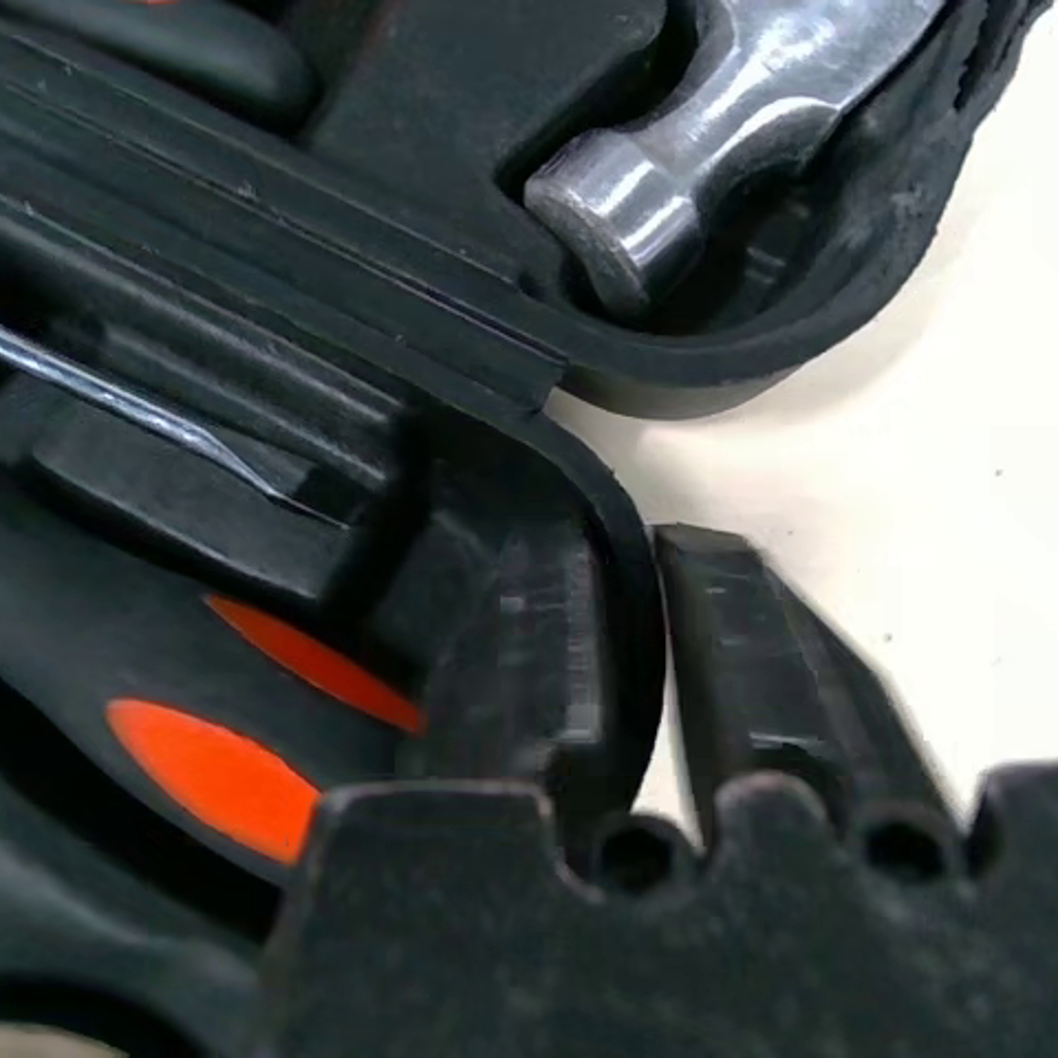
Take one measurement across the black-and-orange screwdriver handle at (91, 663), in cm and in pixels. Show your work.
Real span ≈ 2.1 cm
Endpoints: (52, 722), (155, 568)
Span in pixels = √((155 - 52)² + (722 - 568)²) = 185 px
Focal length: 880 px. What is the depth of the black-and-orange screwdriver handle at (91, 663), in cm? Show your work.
Distance = focal length · real span / span in pixels = 880 · 2.1 / 185 = 10.0 cm
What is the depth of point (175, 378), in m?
0.112
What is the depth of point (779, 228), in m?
0.123
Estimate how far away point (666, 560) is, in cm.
10.1
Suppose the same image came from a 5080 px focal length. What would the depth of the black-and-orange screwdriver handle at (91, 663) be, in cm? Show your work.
Distance = focal length · real span / span in pixels = 5080 · 2.1 / 185 = 57.7 cm
